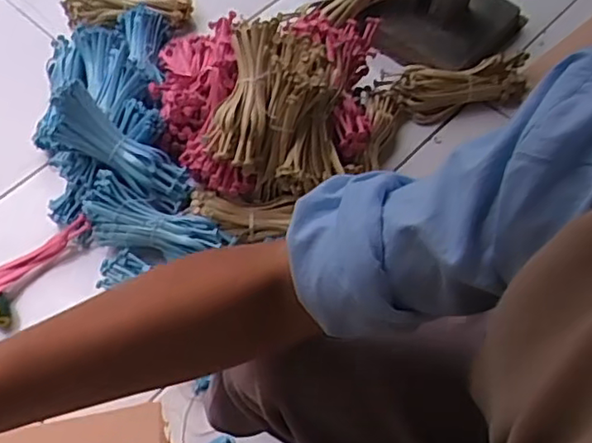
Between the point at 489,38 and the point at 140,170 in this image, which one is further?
the point at 489,38

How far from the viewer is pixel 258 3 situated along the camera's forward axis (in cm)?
169.2

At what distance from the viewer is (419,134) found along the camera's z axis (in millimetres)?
949

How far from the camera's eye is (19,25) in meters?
1.152

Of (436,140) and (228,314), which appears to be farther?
(436,140)

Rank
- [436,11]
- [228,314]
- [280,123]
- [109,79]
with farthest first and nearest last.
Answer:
[436,11] → [109,79] → [280,123] → [228,314]

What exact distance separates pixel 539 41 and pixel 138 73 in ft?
2.067

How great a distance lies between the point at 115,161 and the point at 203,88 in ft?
0.531

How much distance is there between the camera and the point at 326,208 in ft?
1.062

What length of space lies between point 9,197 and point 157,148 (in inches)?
9.31

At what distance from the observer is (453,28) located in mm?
1005

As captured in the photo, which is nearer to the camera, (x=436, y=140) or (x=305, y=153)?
(x=305, y=153)

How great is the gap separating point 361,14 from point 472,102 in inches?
9.04

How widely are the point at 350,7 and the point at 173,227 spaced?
462mm

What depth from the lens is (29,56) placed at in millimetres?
1227

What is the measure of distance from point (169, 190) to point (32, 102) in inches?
25.04

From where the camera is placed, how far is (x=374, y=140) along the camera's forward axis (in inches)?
35.89

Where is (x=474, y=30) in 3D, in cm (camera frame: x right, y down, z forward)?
(28.5, -30.5, 100.5)

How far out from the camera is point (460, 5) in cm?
102.2

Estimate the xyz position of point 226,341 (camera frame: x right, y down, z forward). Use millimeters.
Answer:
(-36, 63, 330)

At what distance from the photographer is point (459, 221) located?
26.6cm

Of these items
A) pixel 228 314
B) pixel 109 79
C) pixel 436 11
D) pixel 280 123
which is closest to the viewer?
pixel 228 314

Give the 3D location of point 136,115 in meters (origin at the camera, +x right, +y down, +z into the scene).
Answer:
(-0.222, -0.148, 0.876)
